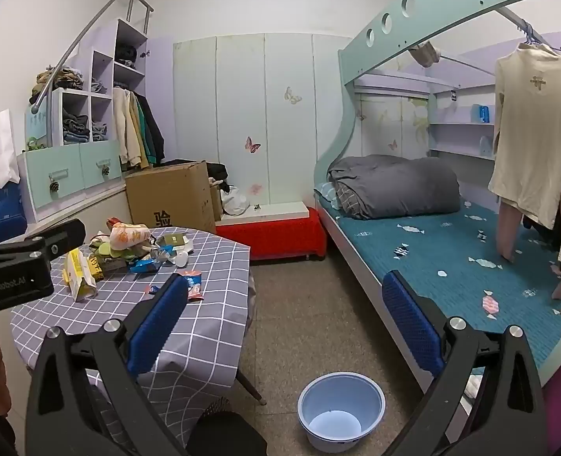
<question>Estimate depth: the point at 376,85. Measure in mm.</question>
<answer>Estimated at 1646 mm.</answer>
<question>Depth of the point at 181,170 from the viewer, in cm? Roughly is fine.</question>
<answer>Maybe 117 cm.</answer>
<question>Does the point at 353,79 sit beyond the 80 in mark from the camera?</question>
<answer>no</answer>
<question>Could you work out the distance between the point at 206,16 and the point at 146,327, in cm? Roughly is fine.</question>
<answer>I'd say 232 cm.</answer>
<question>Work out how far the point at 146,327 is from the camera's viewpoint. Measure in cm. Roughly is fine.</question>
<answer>It's roughly 7 cm from the lens.</answer>
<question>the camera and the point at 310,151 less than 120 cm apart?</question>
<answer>no</answer>
